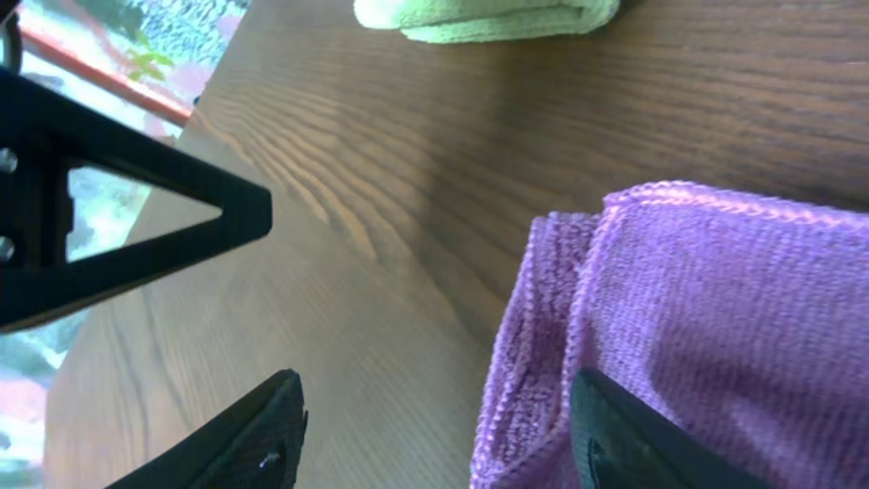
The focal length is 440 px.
| fingertip-to-purple cloth at pixel 731,366 lateral offset | 2.5 inches to the right |
| the purple cloth at pixel 731,366 vertical misalignment, end effector frame | 0.4 inches up |
| the purple cloth at pixel 731,366 distance from viewpoint | 3.6 inches |
